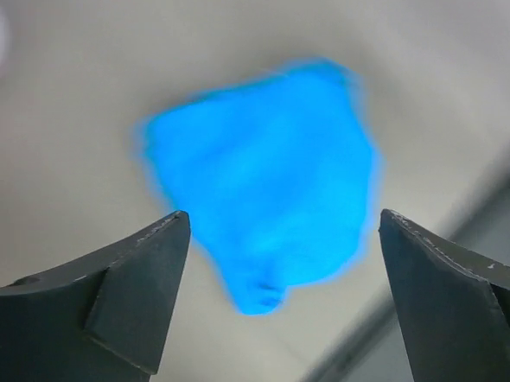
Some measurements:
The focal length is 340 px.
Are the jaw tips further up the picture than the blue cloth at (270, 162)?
no
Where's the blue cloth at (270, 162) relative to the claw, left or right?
left
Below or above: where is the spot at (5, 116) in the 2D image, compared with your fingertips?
above
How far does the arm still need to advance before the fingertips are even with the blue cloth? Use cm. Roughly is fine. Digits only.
17
